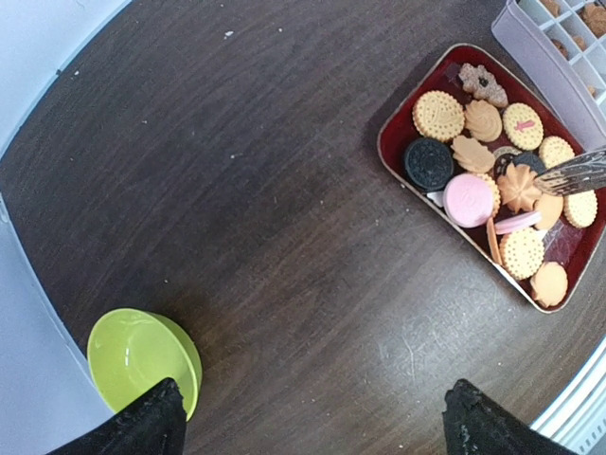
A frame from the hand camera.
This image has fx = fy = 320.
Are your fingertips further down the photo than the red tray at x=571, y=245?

Yes.

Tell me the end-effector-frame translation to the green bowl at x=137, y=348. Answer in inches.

The fingertips will meet the green bowl at x=137, y=348 after a gripper-frame move of 7 inches to the left, 5 inches down and 5 inches forward.

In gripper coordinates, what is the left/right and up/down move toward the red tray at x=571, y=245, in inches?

To center the red tray at x=571, y=245 on the tool axis, the gripper moves 10 inches to the right and 1 inch down.

